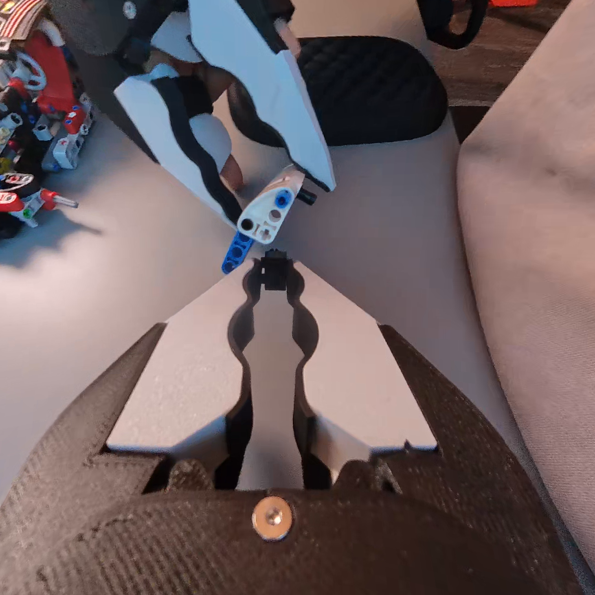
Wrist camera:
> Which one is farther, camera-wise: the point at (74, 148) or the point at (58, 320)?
The point at (74, 148).
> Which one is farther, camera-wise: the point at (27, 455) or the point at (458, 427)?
The point at (27, 455).
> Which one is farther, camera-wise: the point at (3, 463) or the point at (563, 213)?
The point at (563, 213).
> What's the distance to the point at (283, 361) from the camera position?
Approx. 183 mm.
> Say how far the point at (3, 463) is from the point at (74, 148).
Approx. 204 mm.
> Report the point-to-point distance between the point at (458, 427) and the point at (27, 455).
Approx. 185 mm.
